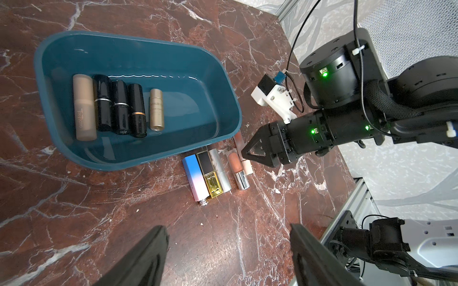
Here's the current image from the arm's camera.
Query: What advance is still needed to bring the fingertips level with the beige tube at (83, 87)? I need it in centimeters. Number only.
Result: 15.8
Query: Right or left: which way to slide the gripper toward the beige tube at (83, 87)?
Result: left
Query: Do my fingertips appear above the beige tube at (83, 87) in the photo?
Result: no
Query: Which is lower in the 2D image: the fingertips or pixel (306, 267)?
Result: pixel (306, 267)
